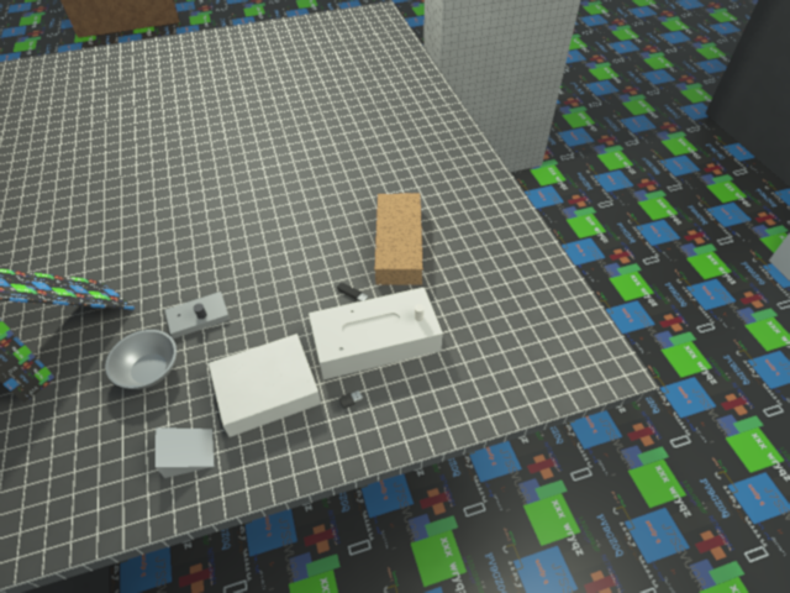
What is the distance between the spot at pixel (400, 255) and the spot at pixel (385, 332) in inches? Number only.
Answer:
6
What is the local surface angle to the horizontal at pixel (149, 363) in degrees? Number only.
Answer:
0
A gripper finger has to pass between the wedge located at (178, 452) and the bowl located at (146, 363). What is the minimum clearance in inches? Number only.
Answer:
3
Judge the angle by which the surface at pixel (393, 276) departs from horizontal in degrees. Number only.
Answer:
90
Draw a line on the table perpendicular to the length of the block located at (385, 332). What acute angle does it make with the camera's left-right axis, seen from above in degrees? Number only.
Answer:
76
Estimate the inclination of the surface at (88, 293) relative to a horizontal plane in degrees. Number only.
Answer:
50
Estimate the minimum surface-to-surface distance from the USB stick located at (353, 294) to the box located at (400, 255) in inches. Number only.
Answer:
1
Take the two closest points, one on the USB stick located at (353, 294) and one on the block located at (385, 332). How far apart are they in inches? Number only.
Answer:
1
